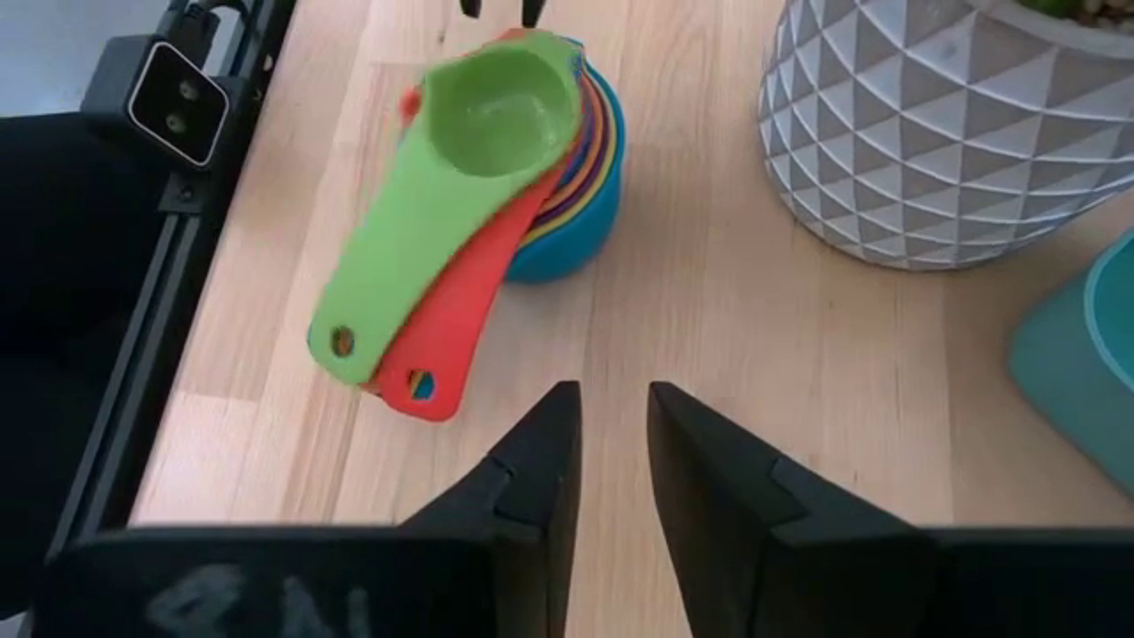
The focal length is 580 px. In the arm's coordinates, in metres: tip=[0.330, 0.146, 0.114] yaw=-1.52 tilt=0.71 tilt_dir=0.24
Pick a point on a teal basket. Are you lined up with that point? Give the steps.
Teal basket: at (1072, 342)
Spot straight below the gripper: (641, 469)
Offset right in the image ~ 0.134 m
Offset up in the image ~ 0.033 m
Image right, in the arm's axes = (cos(yaw), sin(yaw)) = (cos(-1.52), sin(-1.52)) = (0.051, -0.999)
Image up, in the arm's axes = (-sin(yaw), cos(yaw)) = (0.999, 0.051)
Move = offset right * image right + offset up * image up = 0.134 * (0.051, -0.999) + 0.033 * (0.999, 0.051) = (0.040, -0.132) m
New position = tip + move = (0.330, 0.146) + (0.040, -0.132) = (0.370, 0.014) m
Distance to move = sqrt(0.040**2 + (-0.132)**2) = 0.138 m
Lined up (within 0.02 m)? 0.138 >= 0.02, so no
